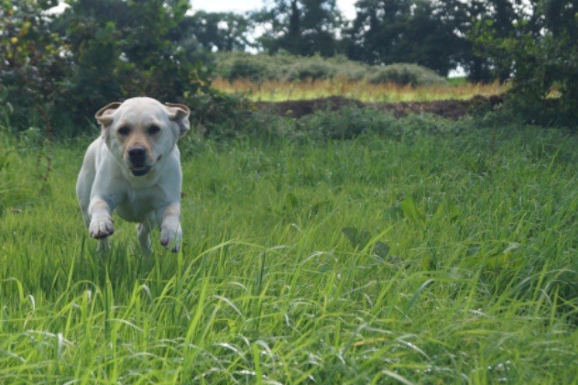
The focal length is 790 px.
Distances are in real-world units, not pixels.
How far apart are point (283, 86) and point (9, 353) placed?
20619 millimetres

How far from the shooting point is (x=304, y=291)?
3679 mm

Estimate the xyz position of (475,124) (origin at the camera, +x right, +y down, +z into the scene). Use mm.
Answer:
(2772, -1012, 11663)

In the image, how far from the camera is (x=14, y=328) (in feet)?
10.9

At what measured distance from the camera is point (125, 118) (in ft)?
15.2

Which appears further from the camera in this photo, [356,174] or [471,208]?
[356,174]

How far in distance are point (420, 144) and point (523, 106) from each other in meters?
3.70

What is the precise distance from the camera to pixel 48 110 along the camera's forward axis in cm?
1008

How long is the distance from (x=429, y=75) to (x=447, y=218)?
1043 inches

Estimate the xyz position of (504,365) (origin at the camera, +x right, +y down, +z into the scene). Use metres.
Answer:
(0.76, 0.61, 2.80)

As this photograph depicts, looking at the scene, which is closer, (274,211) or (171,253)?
(171,253)

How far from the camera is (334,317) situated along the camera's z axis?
11.0 ft

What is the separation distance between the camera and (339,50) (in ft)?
167

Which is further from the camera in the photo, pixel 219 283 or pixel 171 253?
pixel 171 253

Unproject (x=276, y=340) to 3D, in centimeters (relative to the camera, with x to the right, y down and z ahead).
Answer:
(-5, 56, 304)

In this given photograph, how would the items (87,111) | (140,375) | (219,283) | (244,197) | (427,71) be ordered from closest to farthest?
(140,375) < (219,283) < (244,197) < (87,111) < (427,71)

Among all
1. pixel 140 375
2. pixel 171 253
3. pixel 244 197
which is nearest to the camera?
pixel 140 375

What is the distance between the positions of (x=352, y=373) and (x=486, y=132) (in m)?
8.07

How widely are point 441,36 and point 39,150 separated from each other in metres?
41.3

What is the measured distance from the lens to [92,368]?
2.71 metres

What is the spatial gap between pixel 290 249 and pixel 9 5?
7.78 m

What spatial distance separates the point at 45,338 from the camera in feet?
10.2

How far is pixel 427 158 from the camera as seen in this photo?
324 inches
